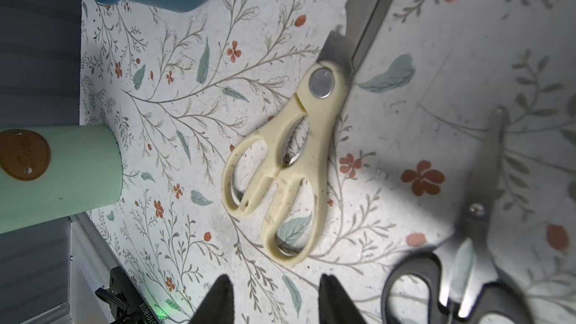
Q: Suppose the cream-handled scissors at (315,102) is centered in the frame; which way should the camera turn to center the black scissors at (490,297) instead, left or right?
A: right
Q: If this photo were printed on thin paper and held up to a light, would the black scissors at (490,297) look to the left or right of the cream-handled scissors at (315,102) when seen from the back?
A: left
